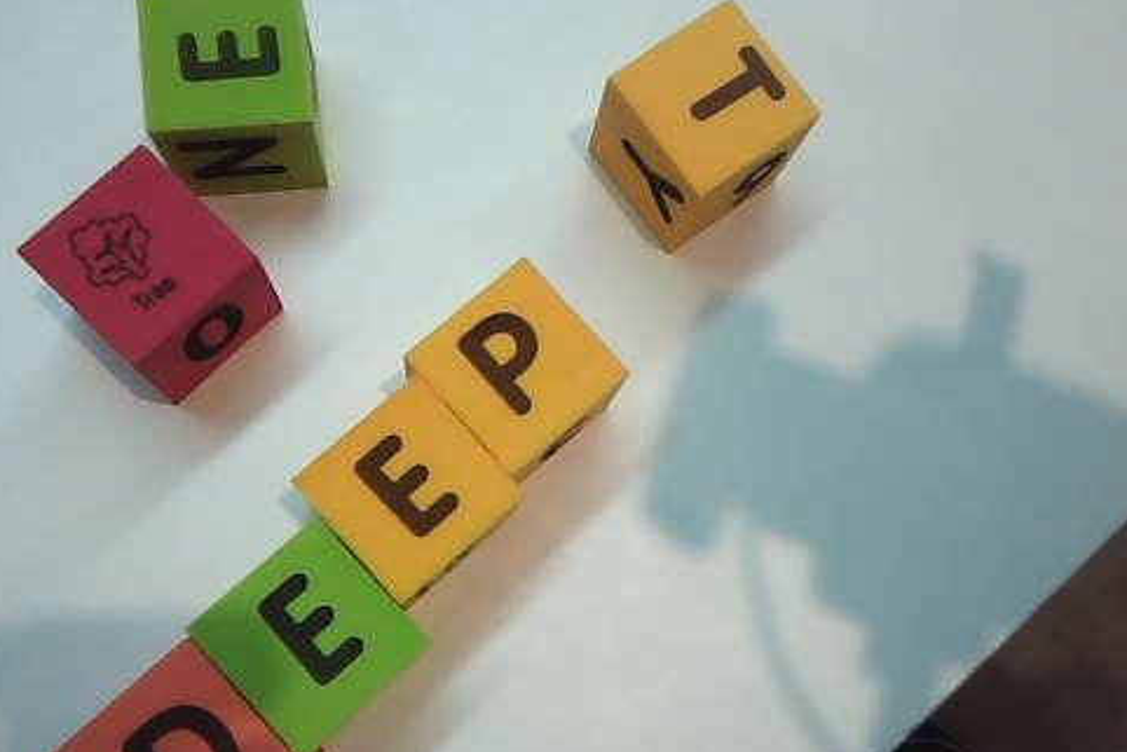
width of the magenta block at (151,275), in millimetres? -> About 68 mm.
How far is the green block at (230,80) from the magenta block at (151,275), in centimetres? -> About 6.8 cm.
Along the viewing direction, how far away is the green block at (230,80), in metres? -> About 0.335 m.
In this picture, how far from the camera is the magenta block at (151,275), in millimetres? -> About 322 mm.
